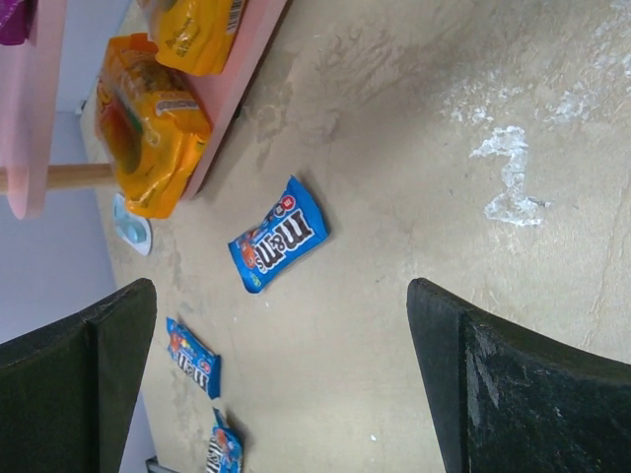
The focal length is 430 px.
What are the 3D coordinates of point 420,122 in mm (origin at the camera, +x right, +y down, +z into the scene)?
(70, -77, 297)

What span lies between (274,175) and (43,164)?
203 mm

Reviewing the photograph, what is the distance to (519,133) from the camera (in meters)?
0.25

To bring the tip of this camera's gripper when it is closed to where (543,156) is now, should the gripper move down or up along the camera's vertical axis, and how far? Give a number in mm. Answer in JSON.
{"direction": "up", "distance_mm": 62}

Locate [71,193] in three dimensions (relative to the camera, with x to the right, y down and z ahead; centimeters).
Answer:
(-49.3, -8.7, 83.0)

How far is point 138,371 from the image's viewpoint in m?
0.13

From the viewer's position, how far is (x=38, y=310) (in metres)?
0.74

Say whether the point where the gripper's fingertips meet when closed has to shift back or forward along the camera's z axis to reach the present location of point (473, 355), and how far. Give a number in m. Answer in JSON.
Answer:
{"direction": "back", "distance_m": 0.049}

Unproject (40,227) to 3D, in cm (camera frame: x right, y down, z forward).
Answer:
(-52.4, -1.8, 77.7)

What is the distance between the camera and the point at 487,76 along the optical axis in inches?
10.26

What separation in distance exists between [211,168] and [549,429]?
0.47 metres

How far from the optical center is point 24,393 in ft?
0.23

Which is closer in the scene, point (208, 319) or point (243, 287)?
point (243, 287)

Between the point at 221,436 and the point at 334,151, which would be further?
the point at 221,436

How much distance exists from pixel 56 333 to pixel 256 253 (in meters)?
0.33

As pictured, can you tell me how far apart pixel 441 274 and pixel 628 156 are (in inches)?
4.87

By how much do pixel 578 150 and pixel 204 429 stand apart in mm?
577

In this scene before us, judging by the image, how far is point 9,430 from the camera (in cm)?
6.6

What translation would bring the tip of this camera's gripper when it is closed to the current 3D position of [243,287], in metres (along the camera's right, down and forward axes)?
(-0.070, 0.040, 0.331)

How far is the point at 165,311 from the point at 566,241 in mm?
561

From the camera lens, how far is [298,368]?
0.43m

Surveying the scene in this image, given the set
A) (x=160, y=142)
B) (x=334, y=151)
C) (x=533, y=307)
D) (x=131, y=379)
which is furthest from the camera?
(x=160, y=142)

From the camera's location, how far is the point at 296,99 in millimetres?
380

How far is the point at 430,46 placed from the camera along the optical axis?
0.932 feet

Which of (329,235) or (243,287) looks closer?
(329,235)

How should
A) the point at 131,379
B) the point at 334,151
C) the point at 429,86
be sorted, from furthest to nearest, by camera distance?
1. the point at 334,151
2. the point at 429,86
3. the point at 131,379

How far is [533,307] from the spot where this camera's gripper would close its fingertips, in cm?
18.0
